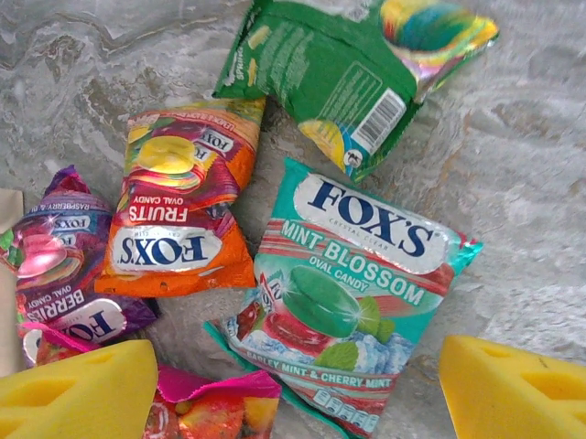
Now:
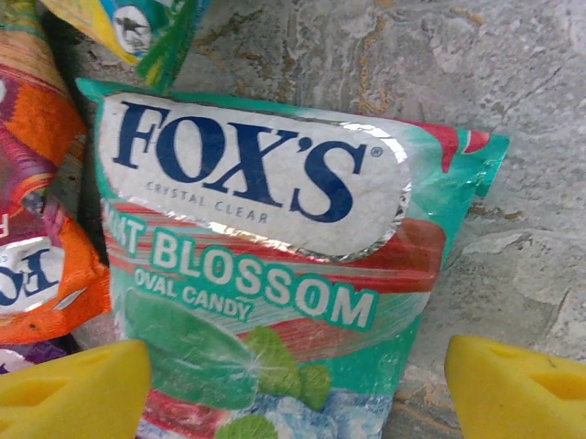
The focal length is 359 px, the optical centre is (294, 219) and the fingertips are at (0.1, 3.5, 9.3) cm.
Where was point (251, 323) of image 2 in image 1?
[365, 293]
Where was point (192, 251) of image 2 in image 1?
[347, 254]
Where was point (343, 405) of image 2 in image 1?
[395, 343]
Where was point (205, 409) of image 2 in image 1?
[322, 336]
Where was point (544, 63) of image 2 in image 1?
[498, 221]
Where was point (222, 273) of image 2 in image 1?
[358, 267]
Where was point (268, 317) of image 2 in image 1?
[375, 292]
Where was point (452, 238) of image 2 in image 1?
[457, 276]
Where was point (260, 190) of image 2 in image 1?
[386, 236]
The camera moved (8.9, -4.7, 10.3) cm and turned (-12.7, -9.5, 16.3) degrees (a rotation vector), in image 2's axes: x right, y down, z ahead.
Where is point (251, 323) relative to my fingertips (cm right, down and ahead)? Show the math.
Same point in image 1: (365, 293)
Lens distortion: small
Corrected for the turn = (365, 293) rotated by (12.7, 9.5, -16.3) degrees = (435, 183)
Parallax in x = 435 - 251 = 184 px
Pixels from centre = 435 - 294 = 141 px
Depth = (focal length · move right - pixels from centre · move ahead) / parallax = (359 · 8.9 - 141 · 10.3) / 184 = (3195.1 - 1452.3) / 184 = 1742.8 / 184 = 9.5 cm
Right of the camera = (x - centre x) · depth / focal length = (251 - 294) · 9.5 / 359 = -1.1 cm
Down from the camera = (y - centre y) · depth / focal length = (323 - 219) · 9.5 / 359 = 2.8 cm
Offset = (right, down, depth) - fingertips = (-1.1, 2.8, 9.5) - (0.1, 3.5, 9.3) = (-1.2, -0.7, 0.2) cm
If I closed now, would that point be between the fingertips? yes
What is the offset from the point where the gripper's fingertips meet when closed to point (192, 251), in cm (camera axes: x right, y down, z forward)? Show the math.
Same point in image 1: (347, 254)
Lens distortion: small
Corrected for the turn = (347, 254) rotated by (12.7, 9.5, -16.3) degrees = (407, 149)
Parallax in x = 407 - 192 = 215 px
Pixels from centre = 407 - 294 = 113 px
Depth = (focal length · move right - pixels from centre · move ahead) / parallax = (359 · 8.9 - 113 · 10.3) / 215 = (3195.1 - 1163.9) / 215 = 2031.2 / 215 = 9.4 cm
Right of the camera = (x - centre x) · depth / focal length = (192 - 294) · 9.4 / 359 = -2.7 cm
Down from the camera = (y - centre y) · depth / focal length = (251 - 219) · 9.4 / 359 = 0.8 cm
Offset = (right, down, depth) - fingertips = (-2.7, 0.8, 9.4) - (0.1, 3.5, 9.3) = (-2.8, -2.7, 0.1) cm
If I closed now, would that point be between the fingertips? no
